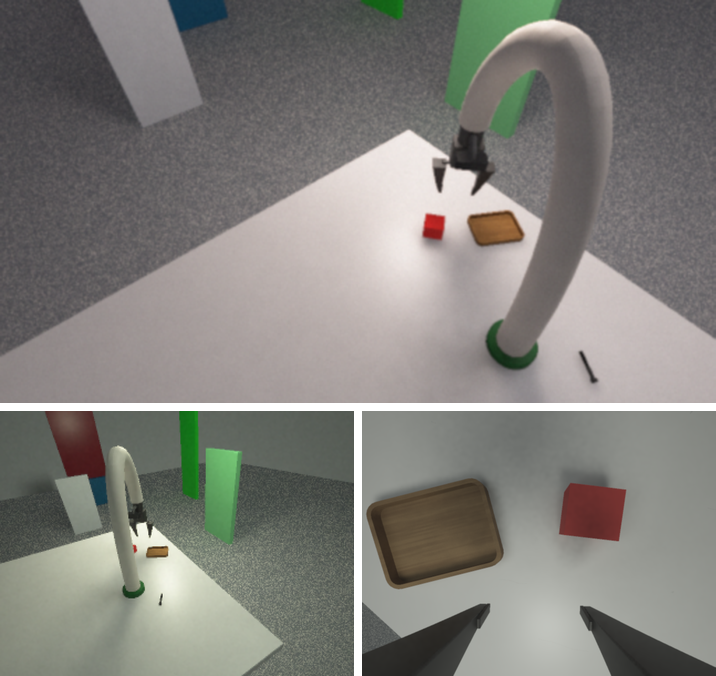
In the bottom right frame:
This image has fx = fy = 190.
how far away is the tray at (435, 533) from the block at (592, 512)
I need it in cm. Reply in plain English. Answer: roughly 15.0 centimeters
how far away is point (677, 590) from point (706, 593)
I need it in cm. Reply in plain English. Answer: roughly 3.1 centimeters
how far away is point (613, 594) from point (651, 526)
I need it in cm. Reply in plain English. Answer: roughly 7.9 centimeters
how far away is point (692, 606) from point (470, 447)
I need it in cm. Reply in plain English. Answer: roughly 27.7 centimeters
